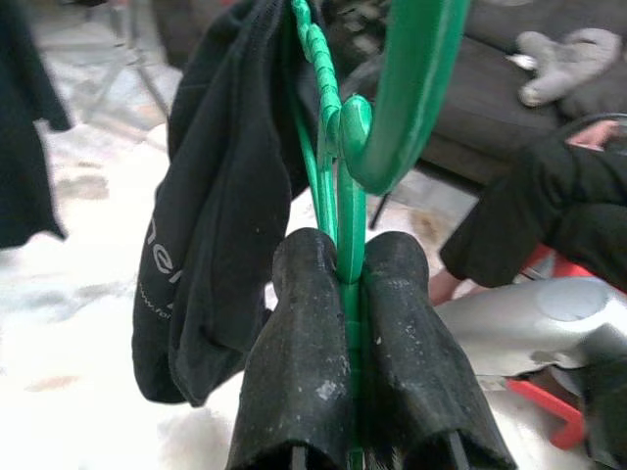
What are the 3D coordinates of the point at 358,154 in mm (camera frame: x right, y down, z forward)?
(8, -15, 73)

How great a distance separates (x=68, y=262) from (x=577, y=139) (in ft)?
3.813

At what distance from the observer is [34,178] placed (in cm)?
76.0

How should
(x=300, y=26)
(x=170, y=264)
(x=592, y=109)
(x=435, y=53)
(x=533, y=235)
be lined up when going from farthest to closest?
1. (x=592, y=109)
2. (x=533, y=235)
3. (x=170, y=264)
4. (x=300, y=26)
5. (x=435, y=53)

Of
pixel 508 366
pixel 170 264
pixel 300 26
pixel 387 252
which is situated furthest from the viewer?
pixel 508 366

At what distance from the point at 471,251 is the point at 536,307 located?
0.571 m

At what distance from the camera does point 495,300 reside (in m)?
0.389

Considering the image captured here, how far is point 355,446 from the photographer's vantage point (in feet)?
0.219

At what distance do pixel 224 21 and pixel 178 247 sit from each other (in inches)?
5.03

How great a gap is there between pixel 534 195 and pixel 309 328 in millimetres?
821

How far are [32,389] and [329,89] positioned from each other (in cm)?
93.4

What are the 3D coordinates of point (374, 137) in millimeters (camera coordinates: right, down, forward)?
(11, -18, 70)

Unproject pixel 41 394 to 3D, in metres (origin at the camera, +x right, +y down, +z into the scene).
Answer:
(-0.539, 0.311, 0.777)

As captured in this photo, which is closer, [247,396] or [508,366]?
[247,396]

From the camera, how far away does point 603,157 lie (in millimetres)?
716

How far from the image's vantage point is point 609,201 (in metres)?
0.717

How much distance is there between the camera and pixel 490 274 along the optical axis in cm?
87.3

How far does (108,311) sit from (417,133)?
39.22 inches

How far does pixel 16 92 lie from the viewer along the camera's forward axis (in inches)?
24.65

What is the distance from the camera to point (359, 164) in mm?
72

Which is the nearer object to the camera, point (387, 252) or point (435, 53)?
point (435, 53)

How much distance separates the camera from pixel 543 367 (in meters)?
0.362

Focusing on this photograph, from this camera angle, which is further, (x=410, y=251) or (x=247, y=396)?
(x=410, y=251)
